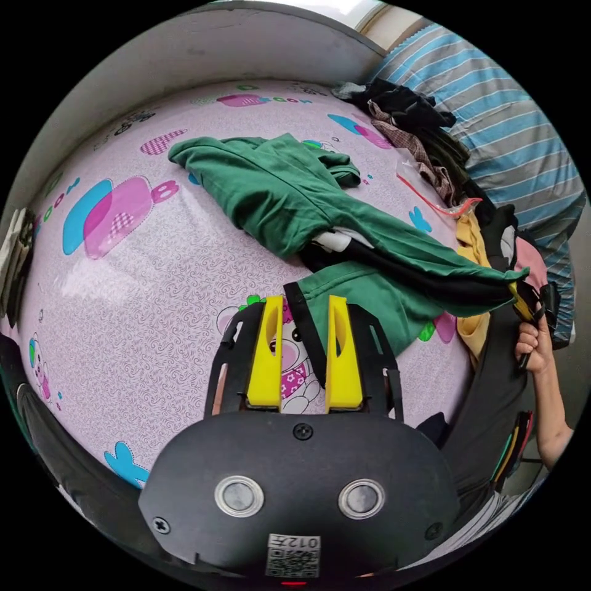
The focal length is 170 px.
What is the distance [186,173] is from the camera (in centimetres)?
21.2

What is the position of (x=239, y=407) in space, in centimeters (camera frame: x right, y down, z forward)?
(-2.3, 4.2, 5.8)

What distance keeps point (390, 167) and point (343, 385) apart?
596 mm

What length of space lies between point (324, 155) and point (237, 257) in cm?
27.1

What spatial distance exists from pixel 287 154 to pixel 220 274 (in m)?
0.230

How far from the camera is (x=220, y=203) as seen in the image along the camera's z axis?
7.68 inches

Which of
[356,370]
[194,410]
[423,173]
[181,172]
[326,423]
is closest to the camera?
[326,423]

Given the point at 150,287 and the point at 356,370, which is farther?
the point at 150,287

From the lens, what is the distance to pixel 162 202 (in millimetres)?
194

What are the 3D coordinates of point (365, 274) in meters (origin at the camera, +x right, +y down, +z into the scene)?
(0.092, -0.037, 0.225)

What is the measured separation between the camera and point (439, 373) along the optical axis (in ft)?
0.906

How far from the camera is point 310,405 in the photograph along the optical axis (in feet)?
0.656

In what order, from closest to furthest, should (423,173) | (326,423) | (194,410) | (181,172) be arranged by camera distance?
1. (326,423)
2. (194,410)
3. (181,172)
4. (423,173)

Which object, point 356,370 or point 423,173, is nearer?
point 356,370

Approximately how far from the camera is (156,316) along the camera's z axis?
6.71 inches

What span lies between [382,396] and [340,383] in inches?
0.76

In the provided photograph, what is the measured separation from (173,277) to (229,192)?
12.5cm

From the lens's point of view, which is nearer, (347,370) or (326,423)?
(326,423)

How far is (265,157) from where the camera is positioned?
0.195 m

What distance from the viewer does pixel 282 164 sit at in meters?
0.199

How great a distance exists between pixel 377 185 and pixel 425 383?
0.439 meters

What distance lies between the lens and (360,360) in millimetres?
78

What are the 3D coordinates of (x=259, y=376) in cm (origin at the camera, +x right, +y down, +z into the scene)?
(-1.7, 3.3, 7.2)
